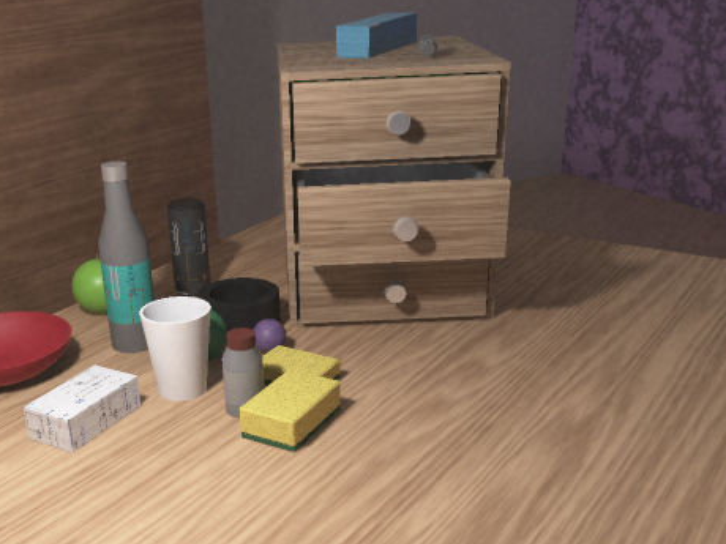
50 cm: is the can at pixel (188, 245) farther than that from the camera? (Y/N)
Y
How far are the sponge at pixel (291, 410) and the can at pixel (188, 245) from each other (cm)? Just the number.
43.1
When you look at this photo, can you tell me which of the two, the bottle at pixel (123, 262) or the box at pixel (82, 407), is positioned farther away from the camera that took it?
bottle
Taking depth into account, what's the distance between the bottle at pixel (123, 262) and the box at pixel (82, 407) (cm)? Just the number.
22.6
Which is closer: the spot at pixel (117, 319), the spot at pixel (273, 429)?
spot at pixel (273, 429)
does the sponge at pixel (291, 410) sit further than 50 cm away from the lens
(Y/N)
Y
